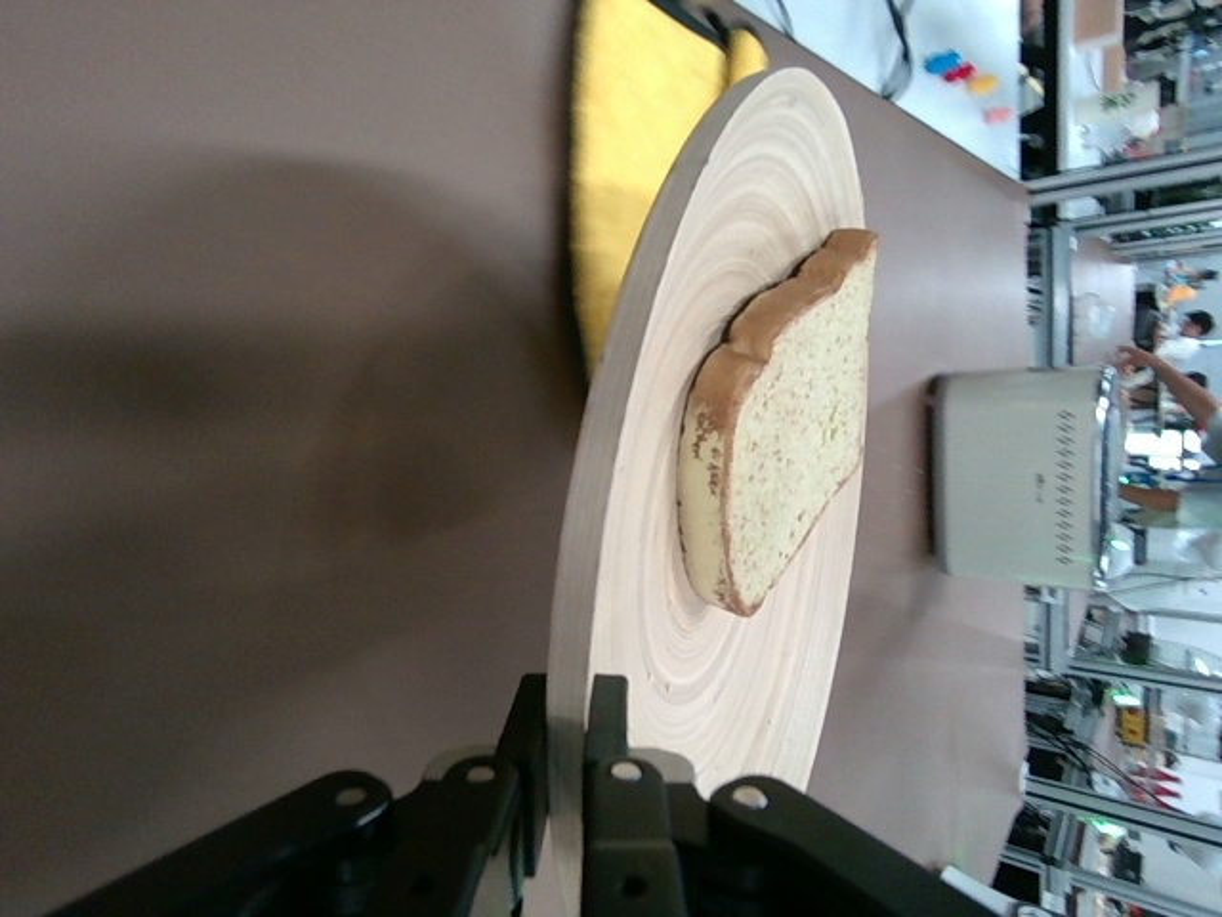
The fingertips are 139mm off the table.
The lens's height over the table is 246mm.
